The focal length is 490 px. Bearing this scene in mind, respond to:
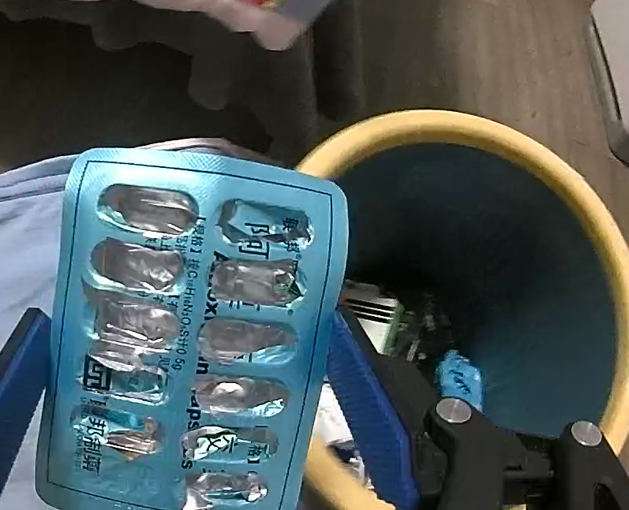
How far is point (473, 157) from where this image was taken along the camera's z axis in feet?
1.049

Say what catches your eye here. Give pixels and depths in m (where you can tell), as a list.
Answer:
- yellow-rimmed teal bin (621,313)
- emptied blue blister pack (195,352): 0.107 m

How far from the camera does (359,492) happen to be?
20.4cm

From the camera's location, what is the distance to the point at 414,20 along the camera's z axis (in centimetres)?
76.4

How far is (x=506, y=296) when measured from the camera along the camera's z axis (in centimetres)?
39.7

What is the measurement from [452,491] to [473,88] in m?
0.745

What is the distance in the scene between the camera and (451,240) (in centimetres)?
38.3

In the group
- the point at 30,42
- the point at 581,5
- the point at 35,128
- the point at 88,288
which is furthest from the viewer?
the point at 581,5

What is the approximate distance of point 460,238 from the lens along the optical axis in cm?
37.9

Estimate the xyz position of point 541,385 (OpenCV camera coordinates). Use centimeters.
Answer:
(18.3, 10.3, 34.4)

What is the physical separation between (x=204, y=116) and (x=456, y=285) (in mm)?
381

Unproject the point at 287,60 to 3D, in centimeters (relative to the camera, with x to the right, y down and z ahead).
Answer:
(-1.9, -17.1, 40.5)

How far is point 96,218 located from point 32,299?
0.588 feet

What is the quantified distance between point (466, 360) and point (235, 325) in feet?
1.298

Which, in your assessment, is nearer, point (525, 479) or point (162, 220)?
point (525, 479)

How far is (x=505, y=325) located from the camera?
407 millimetres

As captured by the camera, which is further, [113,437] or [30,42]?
[30,42]

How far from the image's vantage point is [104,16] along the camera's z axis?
1.293 feet
